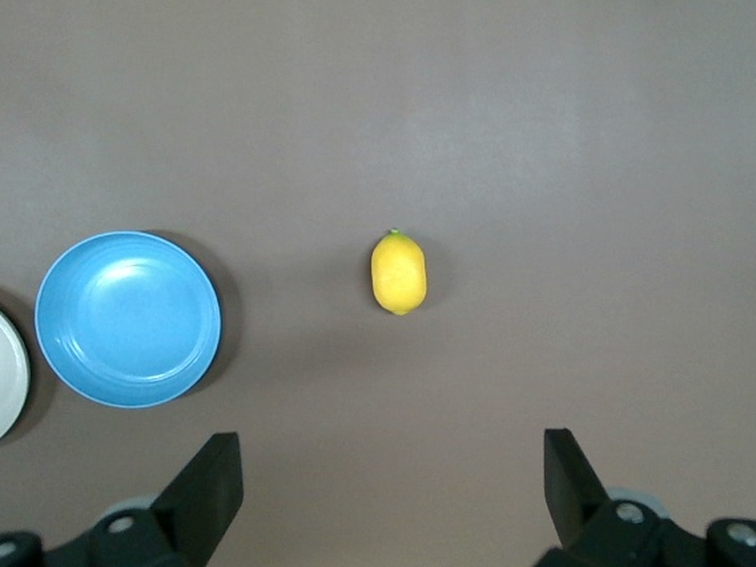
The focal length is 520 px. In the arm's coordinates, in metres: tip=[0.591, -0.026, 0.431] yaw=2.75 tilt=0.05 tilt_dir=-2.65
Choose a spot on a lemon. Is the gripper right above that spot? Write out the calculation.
Lemon: at (399, 280)
Going straight down, the gripper lands at: (403, 278)
Offset right in the image ≈ -0.004 m
Offset up in the image ≈ -0.002 m
Image right, in the arm's axes = (cos(yaw), sin(yaw)) = (cos(2.75), sin(2.75)) = (-0.924, 0.382)
Image up, in the arm's axes = (-sin(yaw), cos(yaw)) = (-0.382, -0.924)
Move = offset right × image right + offset up × image up = -0.004 × (-0.924, 0.382) + (-0.002) × (-0.382, -0.924) = (0.004, 0.000) m
New position = tip + move = (0.591, -0.026) + (0.004, 0.000) = (0.595, -0.026) m
Length of the move = √(0.004² + 0.000²) = 0.004 m
Lined up (within 0.02 m)? 0.004 < 0.02, so yes
